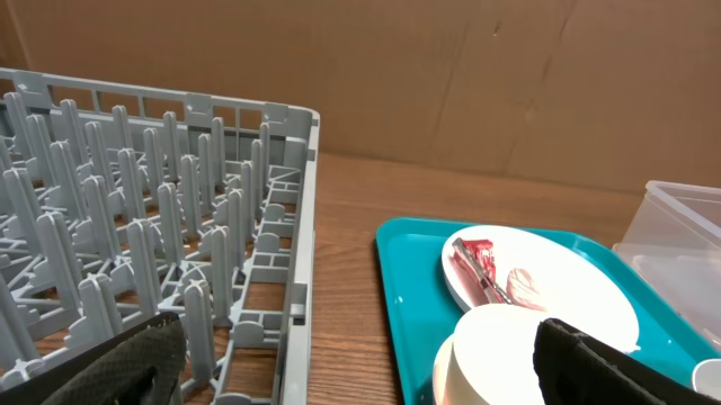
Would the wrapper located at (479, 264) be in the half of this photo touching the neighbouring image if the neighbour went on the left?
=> No.
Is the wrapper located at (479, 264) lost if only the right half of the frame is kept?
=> No.
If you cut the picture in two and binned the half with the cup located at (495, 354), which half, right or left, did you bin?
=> Right.
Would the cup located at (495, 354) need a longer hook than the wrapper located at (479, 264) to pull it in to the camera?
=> No.
